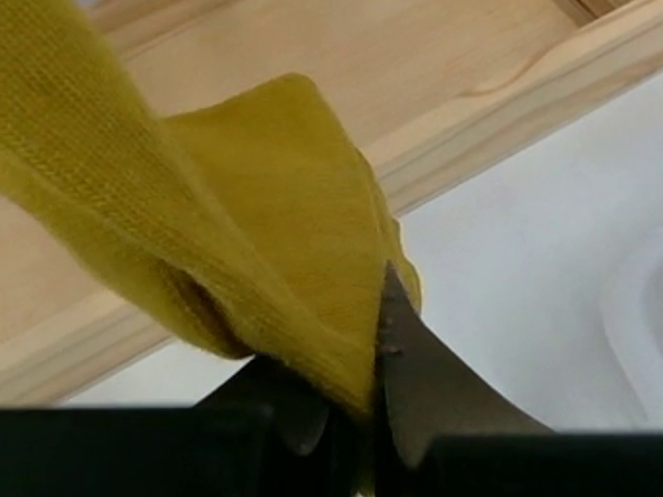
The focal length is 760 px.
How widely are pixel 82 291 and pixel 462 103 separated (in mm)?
242

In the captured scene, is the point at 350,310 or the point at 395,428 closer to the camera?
the point at 395,428

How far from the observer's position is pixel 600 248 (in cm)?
38.0

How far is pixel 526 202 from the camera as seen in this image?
1.322 feet

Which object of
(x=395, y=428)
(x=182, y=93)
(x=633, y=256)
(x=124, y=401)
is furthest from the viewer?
(x=182, y=93)

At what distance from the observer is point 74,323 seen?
0.380m

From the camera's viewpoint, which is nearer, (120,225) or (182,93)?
(120,225)

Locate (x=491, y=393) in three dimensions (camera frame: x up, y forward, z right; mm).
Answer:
(-16, 83, 17)

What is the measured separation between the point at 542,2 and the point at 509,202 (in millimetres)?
144

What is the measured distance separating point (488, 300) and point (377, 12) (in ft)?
0.720

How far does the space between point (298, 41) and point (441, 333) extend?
0.751 feet

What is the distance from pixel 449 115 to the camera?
38.1cm

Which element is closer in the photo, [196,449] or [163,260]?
[196,449]

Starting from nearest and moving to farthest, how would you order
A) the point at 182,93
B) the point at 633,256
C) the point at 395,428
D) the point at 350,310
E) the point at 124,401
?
1. the point at 395,428
2. the point at 350,310
3. the point at 633,256
4. the point at 124,401
5. the point at 182,93

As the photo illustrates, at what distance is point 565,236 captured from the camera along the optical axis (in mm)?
388

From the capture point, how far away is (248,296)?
0.289 ft

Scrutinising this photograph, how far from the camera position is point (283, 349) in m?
0.093

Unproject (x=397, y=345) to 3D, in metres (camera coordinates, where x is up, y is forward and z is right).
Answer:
(-0.013, 0.102, 0.009)

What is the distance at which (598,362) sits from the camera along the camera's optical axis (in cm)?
35.3

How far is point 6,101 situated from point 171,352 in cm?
35.5

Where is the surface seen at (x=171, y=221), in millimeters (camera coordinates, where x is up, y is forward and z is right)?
(3, 81, -17)

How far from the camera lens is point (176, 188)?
8.1 centimetres
